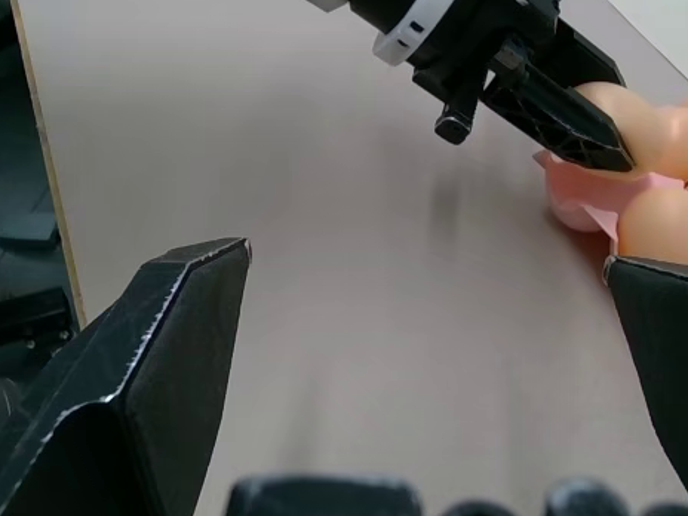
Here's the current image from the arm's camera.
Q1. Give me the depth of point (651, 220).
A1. Close to 0.235 m.

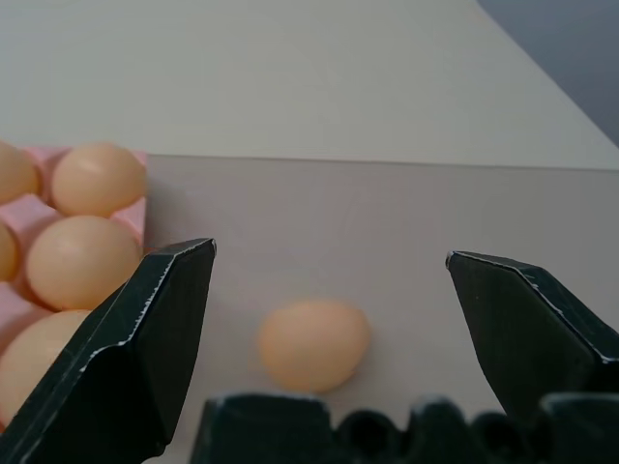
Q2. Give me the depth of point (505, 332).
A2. Close to 0.076 m.

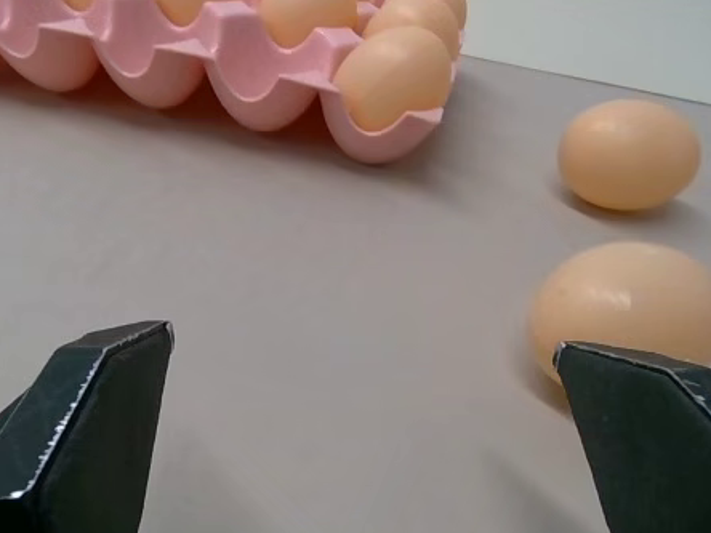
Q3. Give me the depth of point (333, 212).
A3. Close to 0.216 m.

